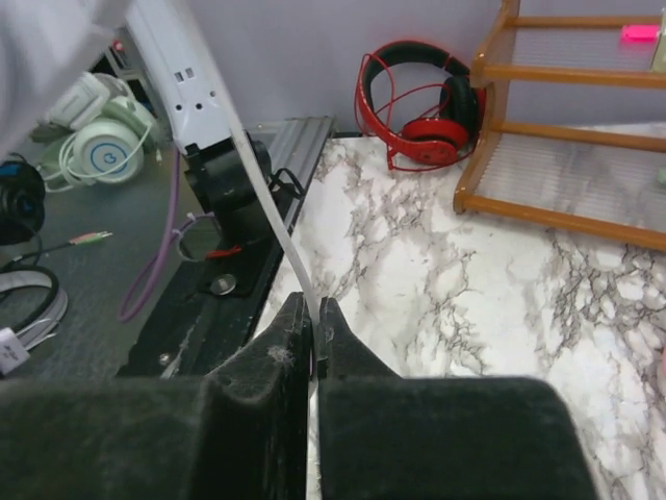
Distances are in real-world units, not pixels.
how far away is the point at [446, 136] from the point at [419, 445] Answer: 20.7 in
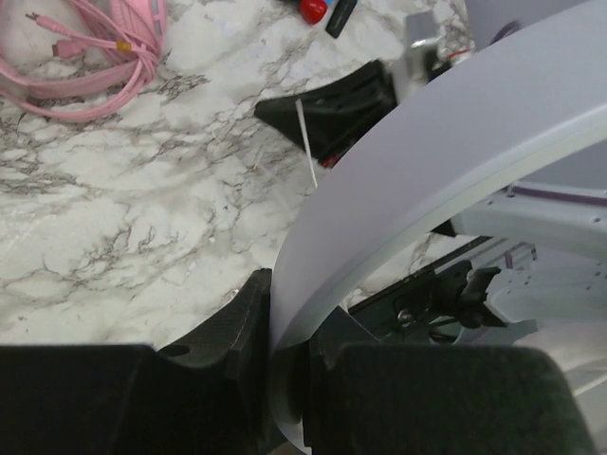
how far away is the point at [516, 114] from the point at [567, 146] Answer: 0.4 in
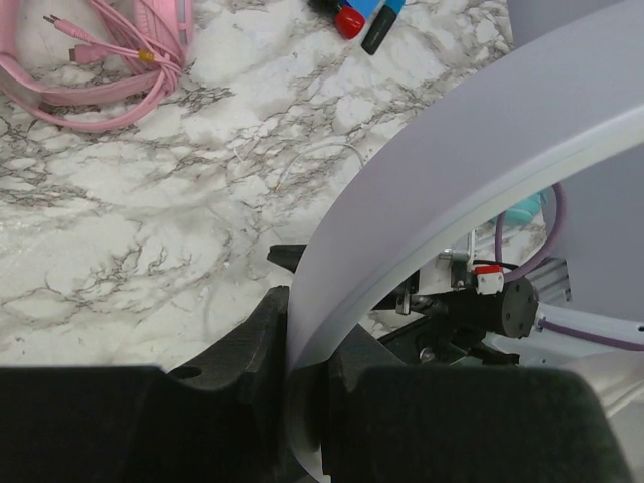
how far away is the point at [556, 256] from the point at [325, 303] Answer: 33.9 in
